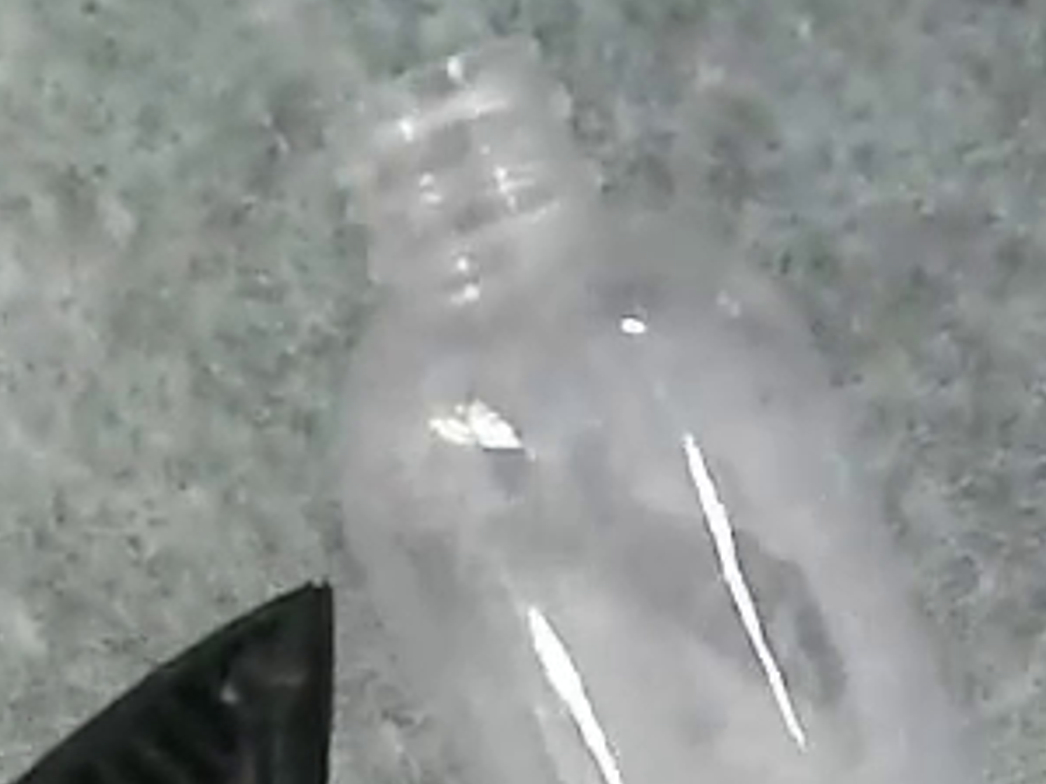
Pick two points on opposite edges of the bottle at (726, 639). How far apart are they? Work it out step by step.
True size: about 4.9 cm
Edge pixels: (460, 741), (892, 577)
Size in the image = sqrt((892 - 460)^2 + (741 - 577)^2) = 462 px
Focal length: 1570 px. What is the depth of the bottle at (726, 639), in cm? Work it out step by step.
Distance = focal length * true size / size in the image = 1570 * 4.9 / 462 = 16.7 cm
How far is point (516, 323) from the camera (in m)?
0.154
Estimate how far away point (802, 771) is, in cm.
16.3
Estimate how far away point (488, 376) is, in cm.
15.5
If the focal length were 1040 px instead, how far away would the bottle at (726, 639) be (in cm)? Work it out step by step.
Distance = focal length * true size / size in the image = 1040 * 4.9 / 462 = 11.0 cm
